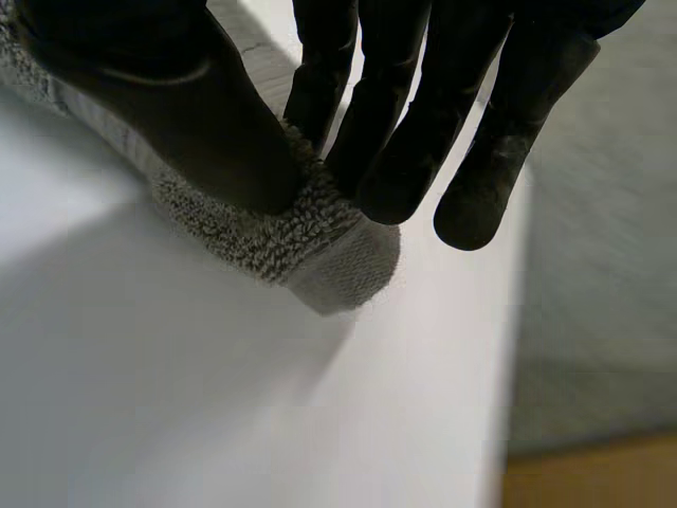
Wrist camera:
For the spot at (592, 319) and the point at (122, 428), whose distance to the camera is larger? The spot at (592, 319)
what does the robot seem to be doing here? it seems to be gripping or handling a piece of fuzzy cloth on a table.
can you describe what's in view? a black robotic hand reaches in from the top and holds a gray, fuzzy cloth with a flat woven edge. the cloth is over a smooth white surface with soft shadows on it. past the edge on the right there's a blurry gray area, with a bit of orange-brown in the bottom corner.
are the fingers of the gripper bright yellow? no, they're black
